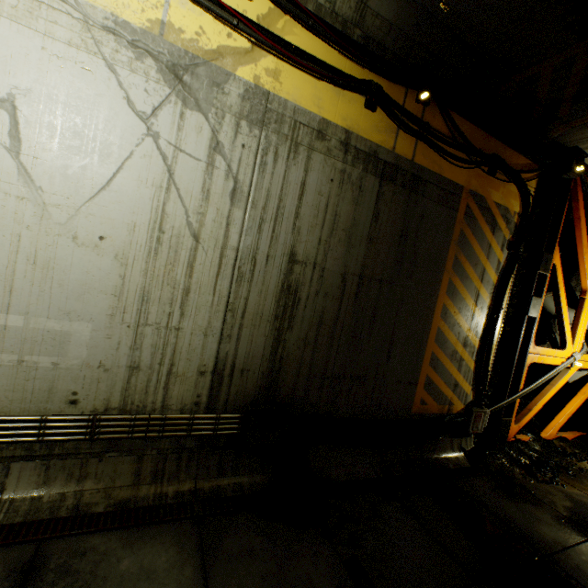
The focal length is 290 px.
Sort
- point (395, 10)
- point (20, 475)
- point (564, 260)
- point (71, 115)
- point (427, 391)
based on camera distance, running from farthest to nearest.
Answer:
point (564, 260), point (427, 391), point (395, 10), point (20, 475), point (71, 115)

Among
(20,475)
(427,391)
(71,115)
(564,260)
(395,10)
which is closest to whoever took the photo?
(71,115)

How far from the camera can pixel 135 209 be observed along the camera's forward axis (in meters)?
3.43

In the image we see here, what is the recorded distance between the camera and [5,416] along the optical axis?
125 inches

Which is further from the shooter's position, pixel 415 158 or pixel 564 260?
pixel 564 260

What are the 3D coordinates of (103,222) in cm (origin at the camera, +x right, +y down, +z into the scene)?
(-215, -80, 332)

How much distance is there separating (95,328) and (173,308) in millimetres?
868

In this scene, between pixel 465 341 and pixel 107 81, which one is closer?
pixel 107 81

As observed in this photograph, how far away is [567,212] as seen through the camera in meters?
7.88

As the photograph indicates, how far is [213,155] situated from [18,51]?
1.96m

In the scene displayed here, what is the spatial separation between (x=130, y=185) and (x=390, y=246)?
3890mm

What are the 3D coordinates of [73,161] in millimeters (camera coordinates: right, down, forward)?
(-2357, -1416, 3137)

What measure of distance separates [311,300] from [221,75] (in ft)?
10.3

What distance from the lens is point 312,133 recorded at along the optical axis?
13.7 ft

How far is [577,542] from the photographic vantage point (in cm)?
447

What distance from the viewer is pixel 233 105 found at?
3.71 metres

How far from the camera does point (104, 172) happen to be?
3260 millimetres

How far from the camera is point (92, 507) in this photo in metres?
3.35

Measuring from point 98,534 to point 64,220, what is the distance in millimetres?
3344

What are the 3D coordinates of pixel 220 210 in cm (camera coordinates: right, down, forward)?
(-96, -108, 380)

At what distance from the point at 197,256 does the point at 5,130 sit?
216 centimetres

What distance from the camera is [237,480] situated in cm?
418
